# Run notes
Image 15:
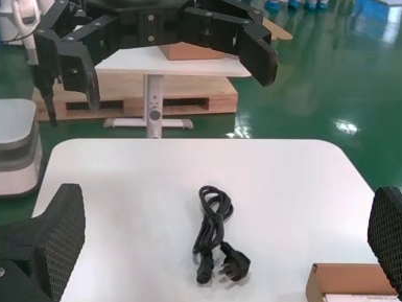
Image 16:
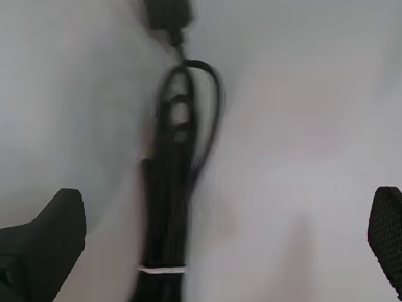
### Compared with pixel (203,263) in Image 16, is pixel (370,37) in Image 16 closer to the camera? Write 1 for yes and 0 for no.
0

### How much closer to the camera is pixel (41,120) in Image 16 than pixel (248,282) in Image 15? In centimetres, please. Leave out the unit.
43.9

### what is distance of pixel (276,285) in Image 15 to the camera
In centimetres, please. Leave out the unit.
61.4

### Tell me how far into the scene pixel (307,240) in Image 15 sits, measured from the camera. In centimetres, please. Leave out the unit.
68.8

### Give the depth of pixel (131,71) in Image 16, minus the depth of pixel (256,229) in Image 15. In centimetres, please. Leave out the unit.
-51.7

